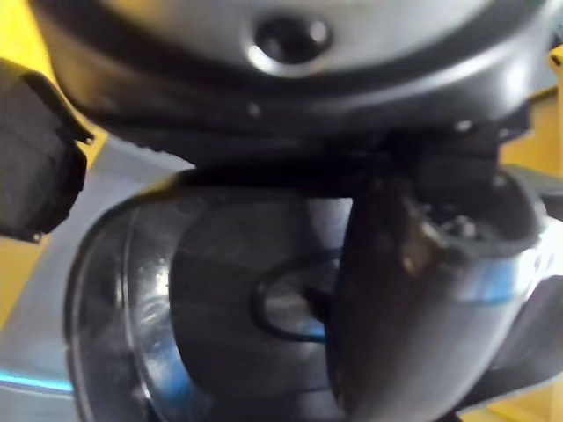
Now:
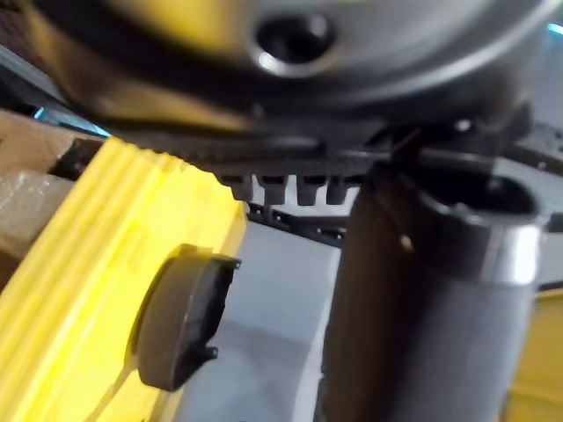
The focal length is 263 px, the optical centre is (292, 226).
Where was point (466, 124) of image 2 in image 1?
on the gripper
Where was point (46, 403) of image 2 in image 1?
out of view
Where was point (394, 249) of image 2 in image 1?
on the gripper
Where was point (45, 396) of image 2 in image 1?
out of view
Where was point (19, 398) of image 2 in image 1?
out of view
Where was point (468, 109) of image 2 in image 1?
on the gripper
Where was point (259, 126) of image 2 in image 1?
on the gripper
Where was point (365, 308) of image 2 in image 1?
on the gripper
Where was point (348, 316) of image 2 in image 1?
on the gripper
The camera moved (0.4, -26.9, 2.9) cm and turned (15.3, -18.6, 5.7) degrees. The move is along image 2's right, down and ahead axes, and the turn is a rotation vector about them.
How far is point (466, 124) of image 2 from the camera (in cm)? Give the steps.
Same point in image 1: it moves with the camera, so can't triangulate
Estimated depth ~ 5.1 cm
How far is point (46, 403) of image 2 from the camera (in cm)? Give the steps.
Same point in image 1: out of view, so can't triangulate
Estimated depth ~ 14.8 cm
